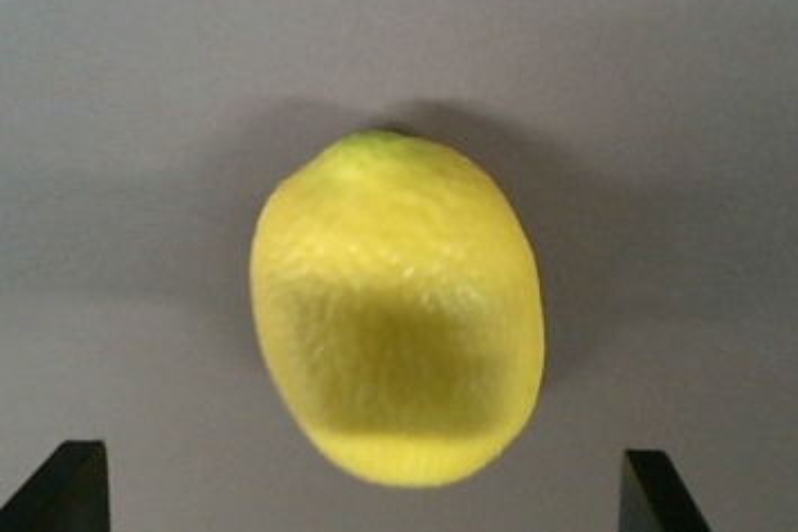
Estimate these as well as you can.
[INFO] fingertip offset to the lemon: 0.7cm right, 3.6cm up and 0.1cm back
